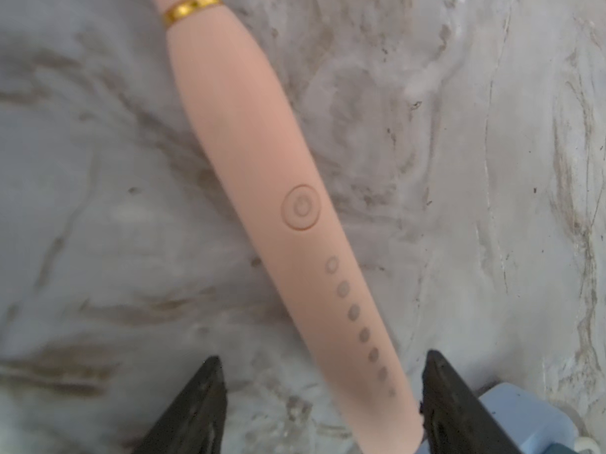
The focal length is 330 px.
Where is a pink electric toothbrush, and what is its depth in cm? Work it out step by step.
Pixel: (226, 80)
Endpoints: (221, 183), (306, 145)
Size in the image = sqrt((306 - 221)^2 + (183 - 145)^2) = 93 px
Real size: about 2.3 cm
Depth = focal length * real size / size in the image = 330 * 2.3 / 93 = 8.2 cm
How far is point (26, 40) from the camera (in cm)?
7.1
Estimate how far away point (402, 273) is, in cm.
13.3
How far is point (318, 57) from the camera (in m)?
0.107
